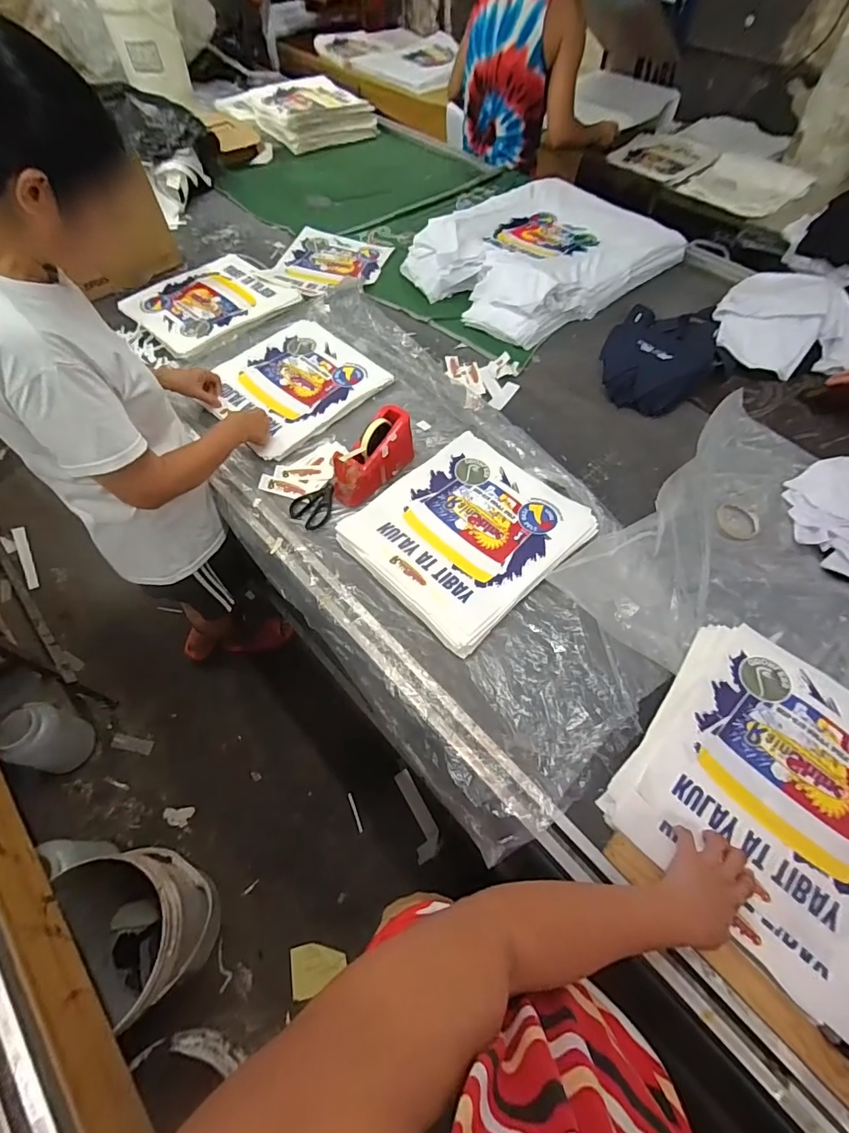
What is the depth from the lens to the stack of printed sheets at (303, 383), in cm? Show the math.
Opposite edges: (258, 454), (386, 370)
True size across the view: about 36.4 cm
Size in pixels = sqrt((386 - 258)^2 + (454 - 370)^2) = 153 px
Focal length: about 460 px
Distance = focal length * true size / size in pixels = 460 * 36.4 / 153 = 109.4 cm
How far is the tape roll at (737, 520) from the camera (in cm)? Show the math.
Opposite edges: (717, 522), (758, 522)
True size across the view: about 8.3 cm
Size in pixels = 758 - 717 = 41 px
Distance = focal length * true size / size in pixels = 460 * 8.3 / 41 = 93.1 cm
